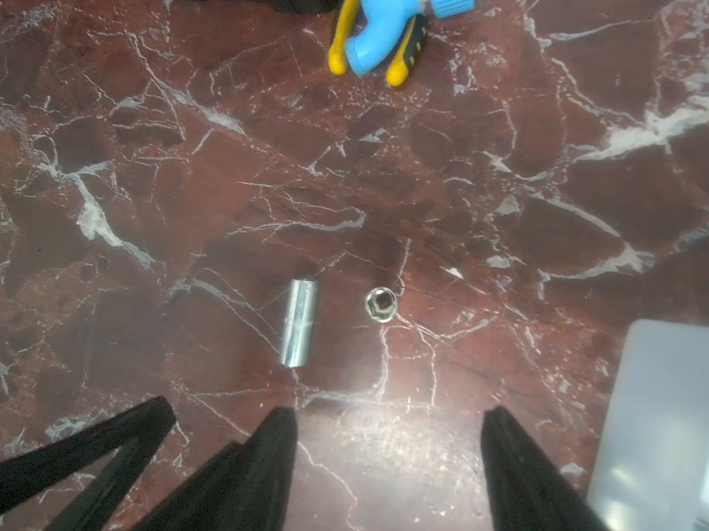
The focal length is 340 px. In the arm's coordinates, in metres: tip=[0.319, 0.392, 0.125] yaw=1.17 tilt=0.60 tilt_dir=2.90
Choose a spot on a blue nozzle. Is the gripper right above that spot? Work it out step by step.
Blue nozzle: pixel (398, 1)
Going straight down, the gripper lands at: (407, 347)
Gap right in the picture ≈ -0.002 m
Gap up in the picture ≈ 0.177 m
Picture right, in the arm's axes = (cos(yaw), sin(yaw)) = (cos(1.17), sin(1.17)) = (0.390, 0.921)
Picture up, in the arm's axes = (-sin(yaw), cos(yaw)) = (-0.921, 0.390)
Move = gap right × picture right + gap up × picture up = -0.002 × (0.390, 0.921) + 0.177 × (-0.921, 0.390) = (-0.164, 0.067) m
New position = tip + move = (0.319, 0.392) + (-0.164, 0.067) = (0.155, 0.459) m
Distance to move = √((-0.164)² + 0.067²) = 0.177 m
Lined up (within 0.02 m)? 0.177 ≥ 0.02, so no
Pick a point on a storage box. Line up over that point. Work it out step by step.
Storage box: pixel (665, 351)
Going straight down, the gripper lands at: (407, 347)
Gap right in the picture ≈ 0.118 m
Gap up in the picture ≈ 0.008 m
Picture right, in the arm's axes = (cos(yaw), sin(yaw)) = (cos(1.17), sin(1.17)) = (0.390, 0.921)
Picture up, in the arm's axes = (-sin(yaw), cos(yaw)) = (-0.921, 0.390)
Move = gap right × picture right + gap up × picture up = 0.118 × (0.390, 0.921) + 0.008 × (-0.921, 0.390) = (0.039, 0.112) m
New position = tip + move = (0.319, 0.392) + (0.039, 0.112) = (0.358, 0.504) m
Distance to move = √(0.039² + 0.112²) = 0.119 m
Lined up before moving (within 0.02 m)? 0.119 ≥ 0.02, so no
